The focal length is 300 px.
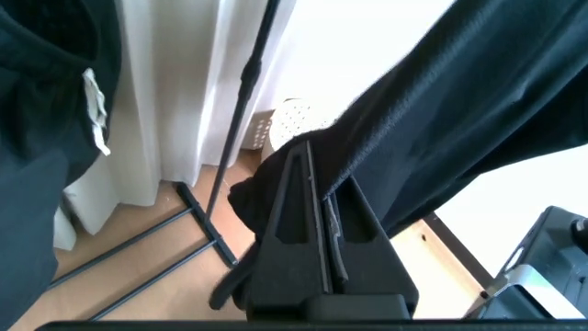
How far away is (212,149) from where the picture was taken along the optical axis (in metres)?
1.146

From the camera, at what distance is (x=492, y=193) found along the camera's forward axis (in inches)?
51.54

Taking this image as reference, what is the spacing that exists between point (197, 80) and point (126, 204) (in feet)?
2.139

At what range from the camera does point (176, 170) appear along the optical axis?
114.3 centimetres

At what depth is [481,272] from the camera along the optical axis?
1475 mm

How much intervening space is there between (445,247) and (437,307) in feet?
1.099

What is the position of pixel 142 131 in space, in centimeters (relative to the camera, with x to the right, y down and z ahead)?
(-37.7, -8.8, 75.4)

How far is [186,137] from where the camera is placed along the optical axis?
0.963 meters

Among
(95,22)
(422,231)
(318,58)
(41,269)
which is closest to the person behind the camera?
(95,22)

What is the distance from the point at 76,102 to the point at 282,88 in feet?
2.387

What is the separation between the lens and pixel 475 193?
4.492 ft

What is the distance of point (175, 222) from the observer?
1.161 metres

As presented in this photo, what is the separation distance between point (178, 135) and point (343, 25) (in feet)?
2.003

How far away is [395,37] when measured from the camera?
105.4cm

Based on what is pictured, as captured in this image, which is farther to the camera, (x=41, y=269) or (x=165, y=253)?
(x=165, y=253)

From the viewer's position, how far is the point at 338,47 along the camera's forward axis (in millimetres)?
975

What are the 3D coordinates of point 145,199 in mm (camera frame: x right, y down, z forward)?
(-532, 121, 1086)

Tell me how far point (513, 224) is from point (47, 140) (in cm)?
159.6

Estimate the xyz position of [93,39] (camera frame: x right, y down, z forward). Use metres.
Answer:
(-0.208, -0.133, 0.311)

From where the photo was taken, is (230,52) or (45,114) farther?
(230,52)

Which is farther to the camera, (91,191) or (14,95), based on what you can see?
(91,191)

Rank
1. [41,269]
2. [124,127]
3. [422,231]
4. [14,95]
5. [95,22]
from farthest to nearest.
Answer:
[422,231], [124,127], [41,269], [95,22], [14,95]

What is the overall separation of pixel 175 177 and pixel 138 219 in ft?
0.663
